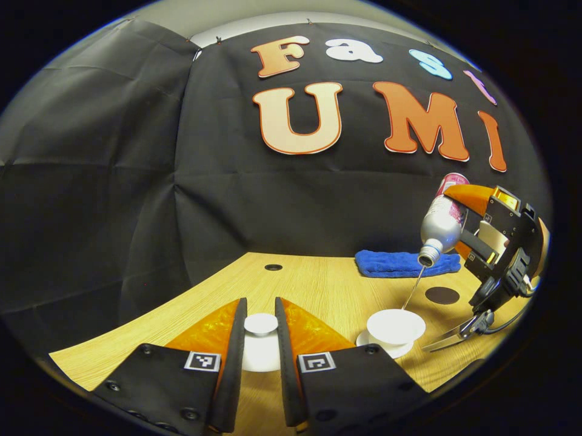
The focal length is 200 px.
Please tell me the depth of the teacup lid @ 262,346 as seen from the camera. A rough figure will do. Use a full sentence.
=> The distance between the lens and the teacup lid @ 262,346 is 8 centimeters.
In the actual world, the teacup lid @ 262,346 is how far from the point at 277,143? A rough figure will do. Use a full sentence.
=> The teacup lid @ 262,346 and the point at 277,143 are 66 centimeters apart.
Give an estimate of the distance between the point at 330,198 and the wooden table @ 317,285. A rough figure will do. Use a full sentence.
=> The distance of the point at 330,198 from the wooden table @ 317,285 is about 33 centimeters.
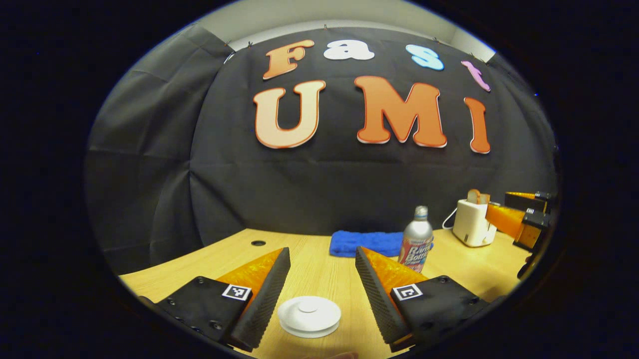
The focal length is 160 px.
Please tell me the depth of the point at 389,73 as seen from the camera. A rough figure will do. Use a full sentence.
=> The distance between the lens and the point at 389,73 is 47 centimeters.
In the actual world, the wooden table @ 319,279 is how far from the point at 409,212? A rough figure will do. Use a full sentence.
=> The wooden table @ 319,279 and the point at 409,212 are 44 centimeters apart.
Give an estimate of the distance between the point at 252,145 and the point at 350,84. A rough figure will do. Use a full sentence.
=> The distance of the point at 252,145 from the point at 350,84 is about 49 centimeters.
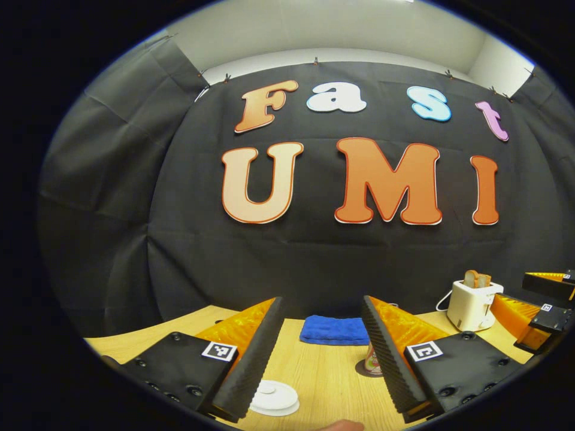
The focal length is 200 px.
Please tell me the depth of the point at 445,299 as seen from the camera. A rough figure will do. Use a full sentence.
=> The distance between the lens and the point at 445,299 is 44 centimeters.
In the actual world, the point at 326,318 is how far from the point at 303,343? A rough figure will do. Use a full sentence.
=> The point at 326,318 and the point at 303,343 are 14 centimeters apart.
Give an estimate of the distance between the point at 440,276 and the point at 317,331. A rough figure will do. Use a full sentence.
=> The distance of the point at 440,276 from the point at 317,331 is about 45 centimeters.
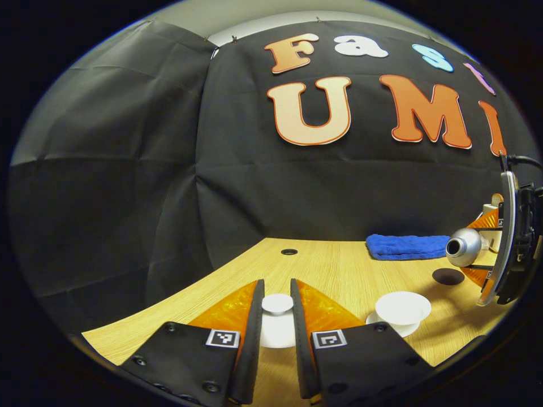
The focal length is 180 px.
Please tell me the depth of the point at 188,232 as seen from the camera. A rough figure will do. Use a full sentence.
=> The distance between the lens and the point at 188,232 is 65 centimeters.
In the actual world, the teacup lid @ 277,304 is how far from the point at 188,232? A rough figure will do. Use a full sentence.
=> The teacup lid @ 277,304 and the point at 188,232 are 64 centimeters apart.
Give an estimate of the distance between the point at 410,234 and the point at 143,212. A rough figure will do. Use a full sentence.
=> The distance of the point at 410,234 from the point at 143,212 is about 92 centimeters.
